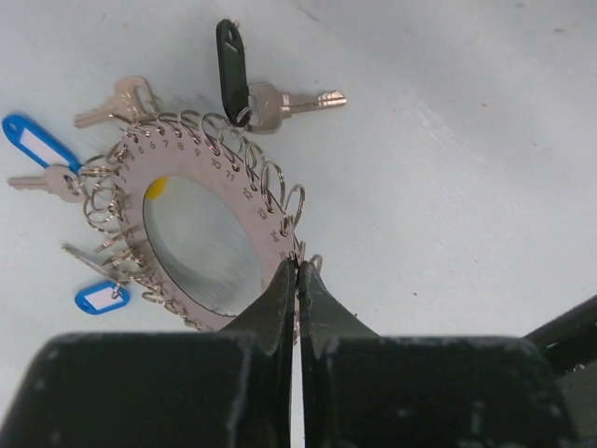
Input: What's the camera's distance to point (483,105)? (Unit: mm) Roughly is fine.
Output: 174 mm
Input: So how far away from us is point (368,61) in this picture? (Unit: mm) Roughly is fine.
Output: 173 mm
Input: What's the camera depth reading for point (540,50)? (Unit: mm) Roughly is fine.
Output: 161 mm
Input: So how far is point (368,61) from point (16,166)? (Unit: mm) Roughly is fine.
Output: 221 mm
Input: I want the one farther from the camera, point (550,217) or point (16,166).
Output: Point (16,166)
